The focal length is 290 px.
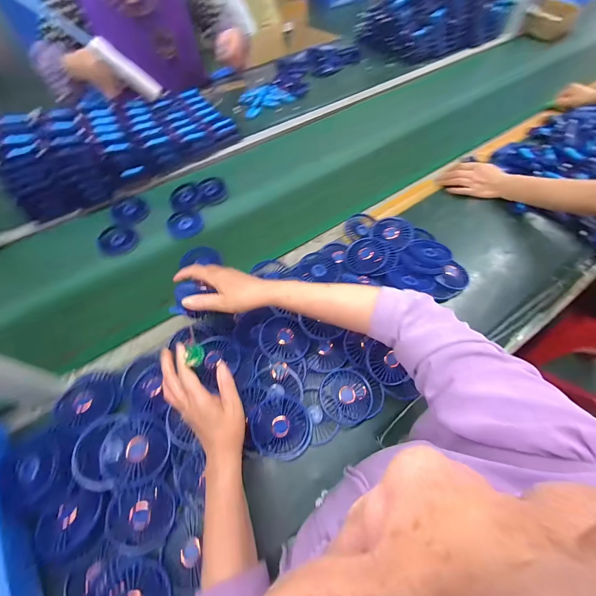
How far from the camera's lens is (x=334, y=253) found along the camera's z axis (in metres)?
0.625

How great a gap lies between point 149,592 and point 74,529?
130 millimetres

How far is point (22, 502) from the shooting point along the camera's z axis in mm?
386

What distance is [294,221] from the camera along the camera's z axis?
0.746 m

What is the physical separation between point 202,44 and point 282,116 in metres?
0.338

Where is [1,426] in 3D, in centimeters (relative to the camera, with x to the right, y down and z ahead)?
(-44.9, 19.4, 44.0)

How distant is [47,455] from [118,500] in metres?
0.121

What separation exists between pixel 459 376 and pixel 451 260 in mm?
407

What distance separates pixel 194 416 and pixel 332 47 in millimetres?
1356

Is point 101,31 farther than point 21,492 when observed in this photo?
Yes

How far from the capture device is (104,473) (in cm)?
39.7

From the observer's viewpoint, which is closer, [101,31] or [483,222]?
[483,222]

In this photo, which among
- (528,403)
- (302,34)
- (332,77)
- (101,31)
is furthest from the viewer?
(302,34)

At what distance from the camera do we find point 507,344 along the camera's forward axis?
54.8 cm

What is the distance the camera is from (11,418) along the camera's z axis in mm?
456

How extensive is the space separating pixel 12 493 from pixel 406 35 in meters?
1.539

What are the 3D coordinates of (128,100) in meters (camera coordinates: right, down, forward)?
(-0.489, -0.569, 0.838)

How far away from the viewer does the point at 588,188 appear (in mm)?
583

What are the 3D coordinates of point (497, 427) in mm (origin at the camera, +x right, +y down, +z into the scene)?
(151, 98, 219)

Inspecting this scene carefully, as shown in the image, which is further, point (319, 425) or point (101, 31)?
point (101, 31)

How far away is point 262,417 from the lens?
0.455 meters

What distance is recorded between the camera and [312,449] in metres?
0.478

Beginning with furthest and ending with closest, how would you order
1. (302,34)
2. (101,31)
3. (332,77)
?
(302,34) → (332,77) → (101,31)
